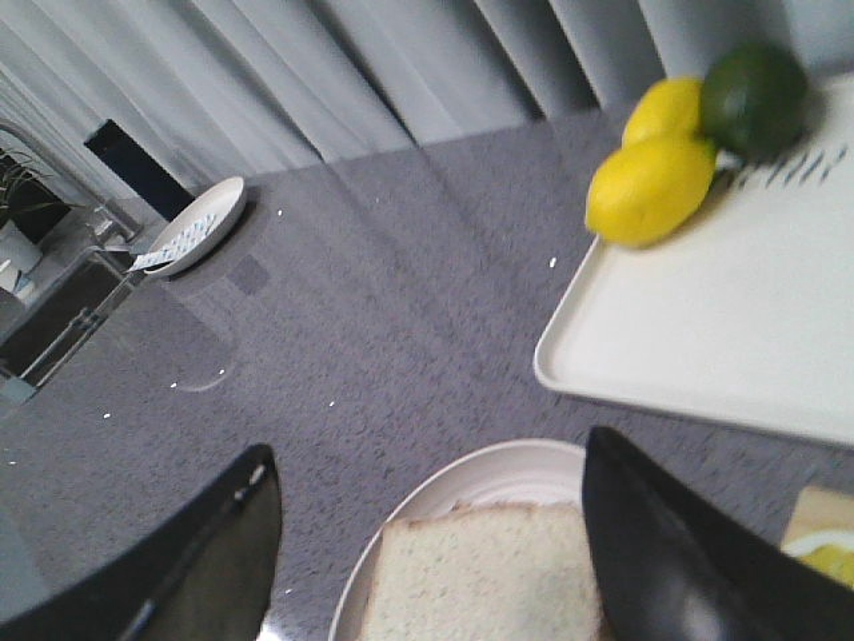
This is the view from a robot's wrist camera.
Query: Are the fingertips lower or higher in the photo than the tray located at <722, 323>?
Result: lower
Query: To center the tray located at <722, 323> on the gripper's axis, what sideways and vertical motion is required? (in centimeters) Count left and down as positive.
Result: -17.2, 7.6
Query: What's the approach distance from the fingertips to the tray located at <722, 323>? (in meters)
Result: 0.265
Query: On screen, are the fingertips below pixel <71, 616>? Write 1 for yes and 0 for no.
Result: 0
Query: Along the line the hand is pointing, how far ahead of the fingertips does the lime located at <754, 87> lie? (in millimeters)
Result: 349
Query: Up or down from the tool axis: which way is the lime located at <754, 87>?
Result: up
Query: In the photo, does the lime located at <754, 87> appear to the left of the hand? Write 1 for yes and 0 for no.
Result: 0
